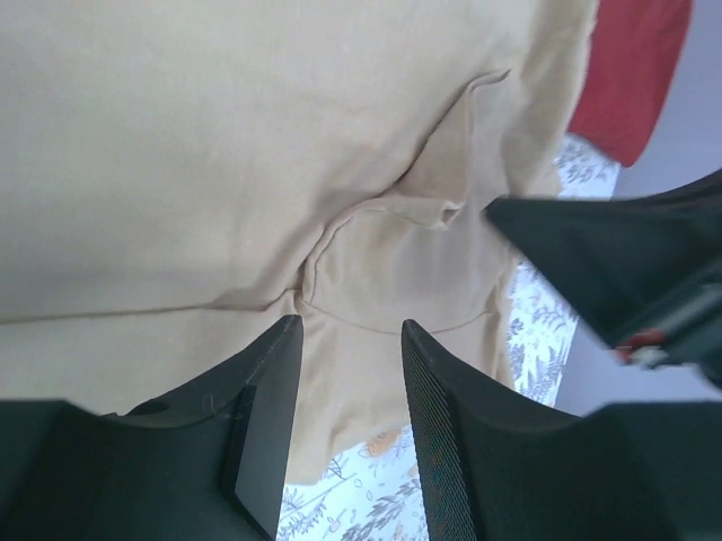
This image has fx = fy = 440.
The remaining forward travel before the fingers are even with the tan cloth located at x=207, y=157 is 7 cm.
